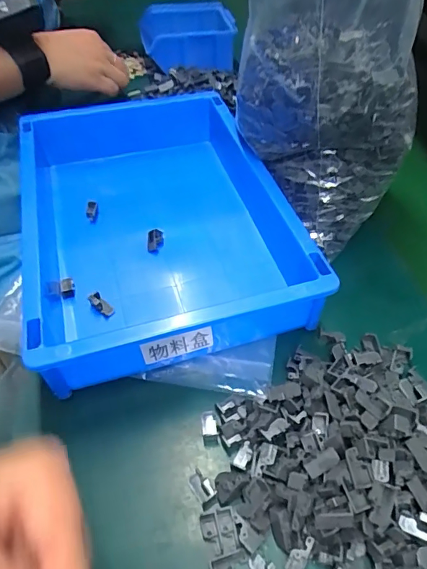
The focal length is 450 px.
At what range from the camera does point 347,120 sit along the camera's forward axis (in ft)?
1.110

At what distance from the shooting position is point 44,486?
17.7cm

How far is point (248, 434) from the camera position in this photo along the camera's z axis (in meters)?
0.297

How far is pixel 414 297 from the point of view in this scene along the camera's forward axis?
38.5cm

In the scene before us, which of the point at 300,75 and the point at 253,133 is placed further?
the point at 253,133

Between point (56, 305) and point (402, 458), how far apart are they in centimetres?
27.6

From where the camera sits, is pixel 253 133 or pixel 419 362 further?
pixel 253 133

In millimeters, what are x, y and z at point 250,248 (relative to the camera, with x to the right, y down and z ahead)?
(37, -36, 435)

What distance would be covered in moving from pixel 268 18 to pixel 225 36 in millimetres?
218

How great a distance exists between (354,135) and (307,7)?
0.455 feet

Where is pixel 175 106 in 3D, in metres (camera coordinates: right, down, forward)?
(-0.040, -0.191, 0.479)

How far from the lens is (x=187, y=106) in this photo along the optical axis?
485mm

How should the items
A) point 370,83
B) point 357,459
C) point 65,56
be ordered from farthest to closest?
point 65,56
point 370,83
point 357,459

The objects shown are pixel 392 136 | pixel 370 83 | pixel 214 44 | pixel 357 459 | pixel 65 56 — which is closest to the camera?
pixel 357 459

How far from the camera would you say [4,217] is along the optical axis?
2.154 feet

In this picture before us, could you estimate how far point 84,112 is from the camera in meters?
0.474

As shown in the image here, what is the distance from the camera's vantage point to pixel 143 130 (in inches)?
19.79

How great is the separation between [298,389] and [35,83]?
472 mm

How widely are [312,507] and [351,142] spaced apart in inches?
10.77

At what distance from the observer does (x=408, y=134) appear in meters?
0.390

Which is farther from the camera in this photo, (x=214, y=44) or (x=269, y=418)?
(x=214, y=44)

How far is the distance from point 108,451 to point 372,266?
0.910ft

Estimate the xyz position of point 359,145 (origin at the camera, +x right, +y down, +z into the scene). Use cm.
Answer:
(12.4, -11.7, 36.5)
